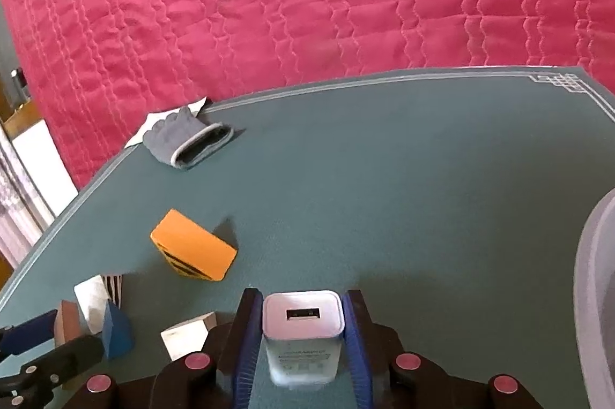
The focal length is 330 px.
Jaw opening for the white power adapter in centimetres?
2.5 cm
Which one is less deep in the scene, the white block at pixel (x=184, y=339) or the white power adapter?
the white power adapter
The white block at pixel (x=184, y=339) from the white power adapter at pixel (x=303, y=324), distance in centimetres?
9.7 cm
